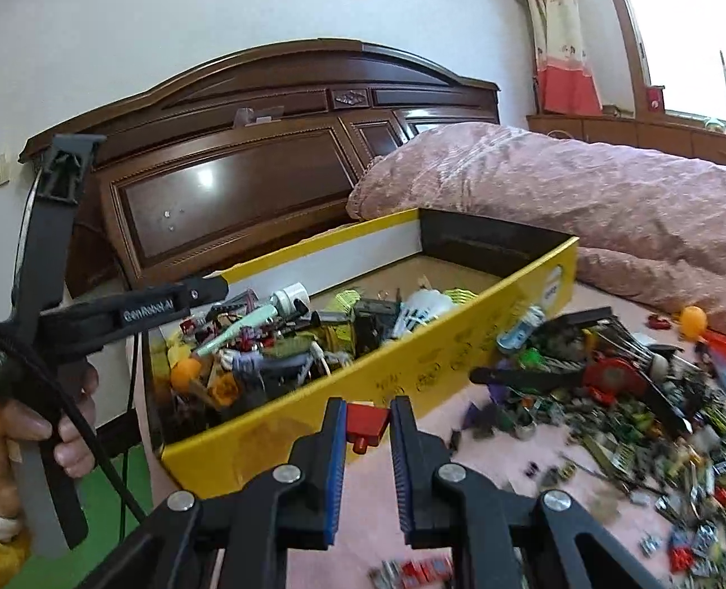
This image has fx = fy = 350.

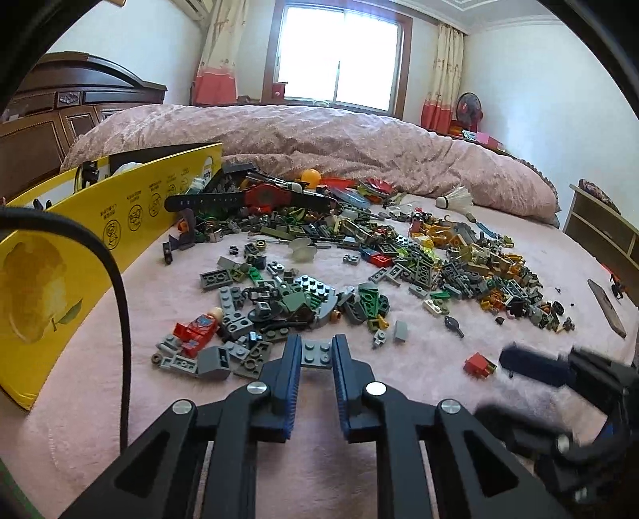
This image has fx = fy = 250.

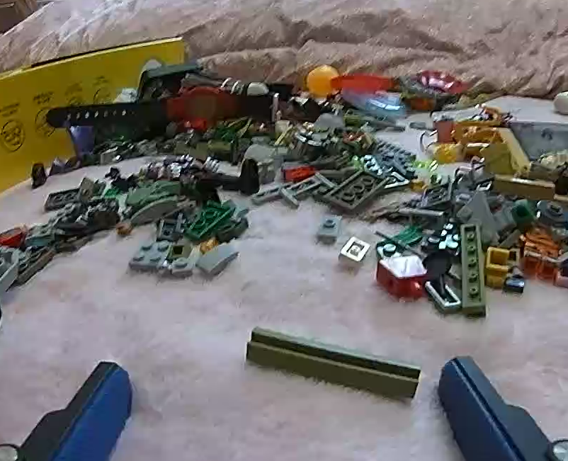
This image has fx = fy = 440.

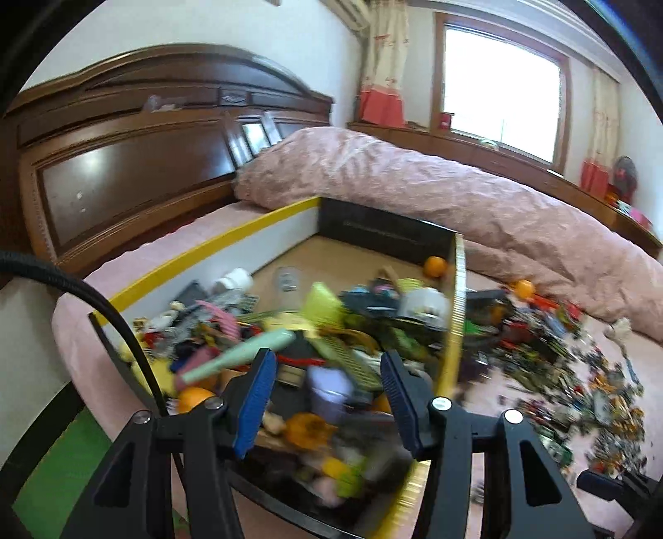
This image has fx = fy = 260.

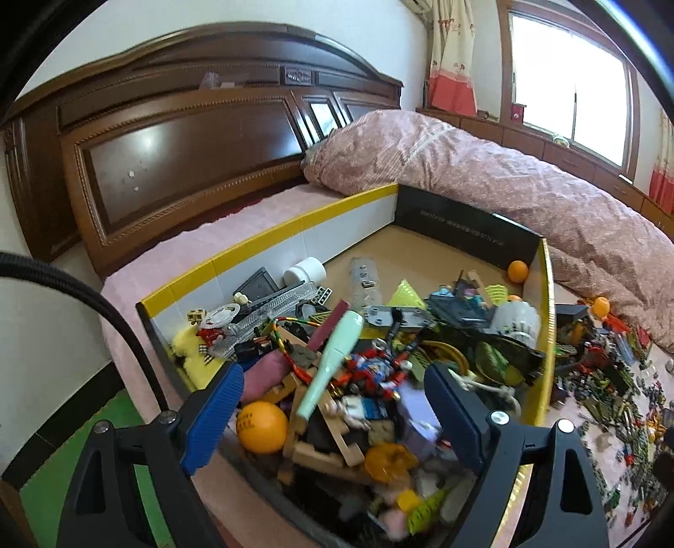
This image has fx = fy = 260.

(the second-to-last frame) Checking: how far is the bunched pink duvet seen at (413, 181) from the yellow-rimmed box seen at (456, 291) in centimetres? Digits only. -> 43.2
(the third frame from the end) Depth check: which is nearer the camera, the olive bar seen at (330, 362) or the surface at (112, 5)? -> olive bar seen at (330, 362)
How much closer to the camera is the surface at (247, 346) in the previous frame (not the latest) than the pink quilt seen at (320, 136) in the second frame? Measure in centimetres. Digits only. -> 32.9
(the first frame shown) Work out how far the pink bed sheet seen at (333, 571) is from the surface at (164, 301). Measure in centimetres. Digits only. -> 18.8
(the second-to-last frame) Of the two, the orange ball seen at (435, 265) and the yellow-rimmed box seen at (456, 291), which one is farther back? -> orange ball
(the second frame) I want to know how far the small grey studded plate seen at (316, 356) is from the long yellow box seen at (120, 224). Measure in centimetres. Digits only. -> 20.4
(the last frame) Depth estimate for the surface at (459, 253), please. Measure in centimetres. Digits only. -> 44.9
